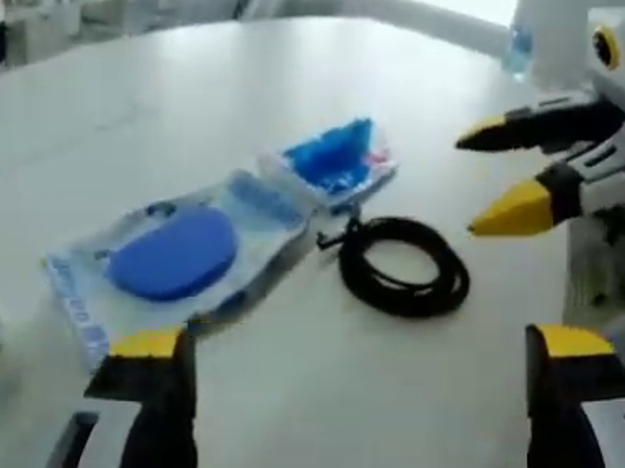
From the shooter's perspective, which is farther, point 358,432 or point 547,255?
point 547,255

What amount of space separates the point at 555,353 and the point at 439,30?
2.42m

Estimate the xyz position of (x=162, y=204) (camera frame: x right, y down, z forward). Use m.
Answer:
(-0.138, -0.023, 0.297)

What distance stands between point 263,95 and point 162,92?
178 mm

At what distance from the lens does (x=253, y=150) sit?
15.72 inches

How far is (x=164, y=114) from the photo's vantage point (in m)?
0.45

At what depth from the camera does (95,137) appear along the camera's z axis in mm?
383

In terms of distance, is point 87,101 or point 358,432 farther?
point 87,101

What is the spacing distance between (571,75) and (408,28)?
3.845 ft

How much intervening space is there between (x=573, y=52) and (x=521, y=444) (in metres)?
2.25

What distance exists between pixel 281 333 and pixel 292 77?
1.810 ft

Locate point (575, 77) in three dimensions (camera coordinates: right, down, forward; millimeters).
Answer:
(1584, -910, 1493)

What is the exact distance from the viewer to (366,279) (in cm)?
25.7

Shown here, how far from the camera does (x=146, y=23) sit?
6.661 feet

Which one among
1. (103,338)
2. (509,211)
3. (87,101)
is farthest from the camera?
(87,101)

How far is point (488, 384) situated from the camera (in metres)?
0.20

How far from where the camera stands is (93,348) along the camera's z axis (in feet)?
0.59

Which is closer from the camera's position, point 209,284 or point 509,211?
point 509,211

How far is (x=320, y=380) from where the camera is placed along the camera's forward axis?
0.20 metres

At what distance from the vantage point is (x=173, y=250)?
25.3cm

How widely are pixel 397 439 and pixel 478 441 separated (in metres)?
0.05

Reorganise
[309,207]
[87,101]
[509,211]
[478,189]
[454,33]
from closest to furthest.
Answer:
[509,211] → [309,207] → [478,189] → [87,101] → [454,33]

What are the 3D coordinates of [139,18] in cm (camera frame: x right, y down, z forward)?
(-134.5, -149.5, 195.8)
